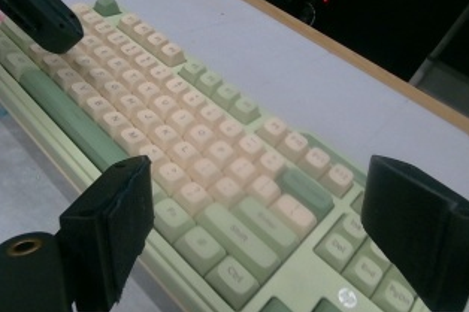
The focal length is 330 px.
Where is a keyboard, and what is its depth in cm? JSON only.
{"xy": [262, 257], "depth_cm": 16.8}
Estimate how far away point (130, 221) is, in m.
0.08
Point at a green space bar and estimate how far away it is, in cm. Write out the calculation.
Position in the image: (91, 139)
Edges: (62, 128), (81, 109)
Span in the image = sqrt((81 - 62)^2 + (128 - 109)^2) = 27 px
True span ≈ 1.7 cm
Depth = focal length * true span / span in the image = 330 * 1.7 / 27 = 20.8 cm
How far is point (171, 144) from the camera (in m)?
0.21
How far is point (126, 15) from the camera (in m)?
0.29
